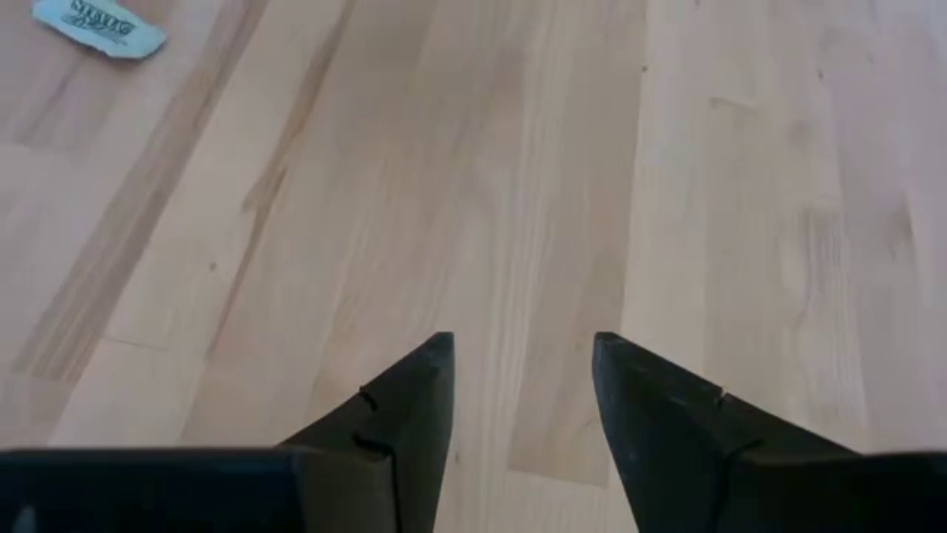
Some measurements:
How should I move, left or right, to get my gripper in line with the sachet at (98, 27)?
Left
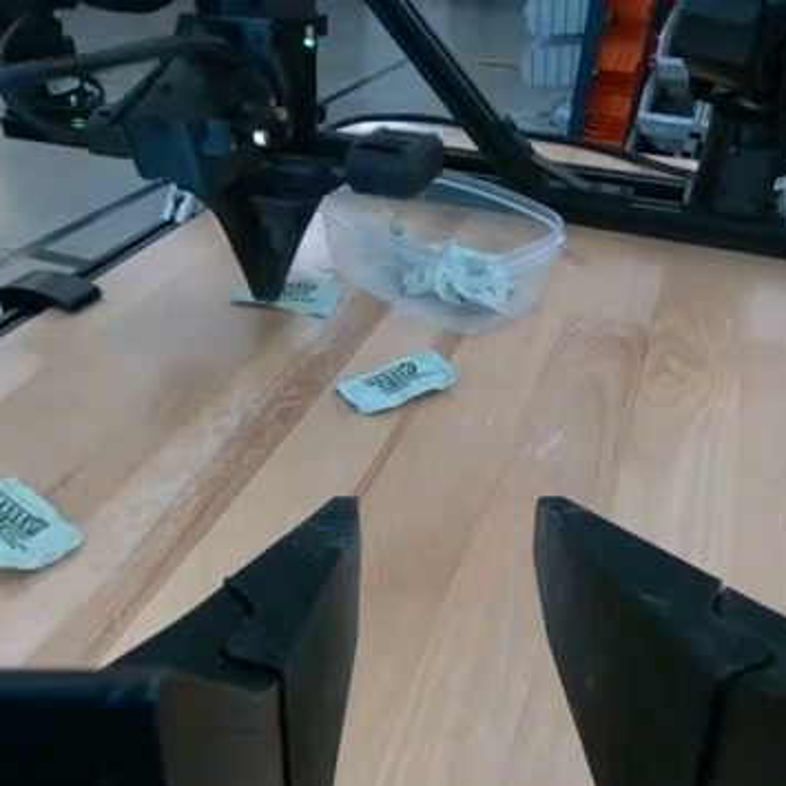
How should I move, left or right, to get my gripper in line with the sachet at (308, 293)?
Left
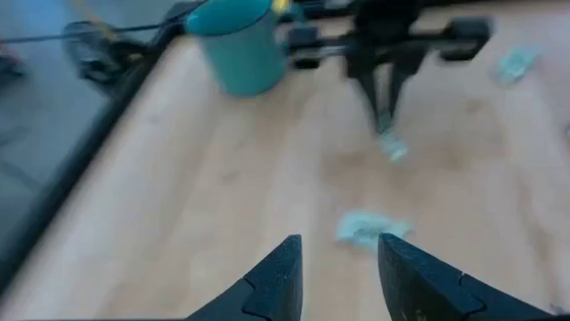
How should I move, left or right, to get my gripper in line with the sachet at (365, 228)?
Right
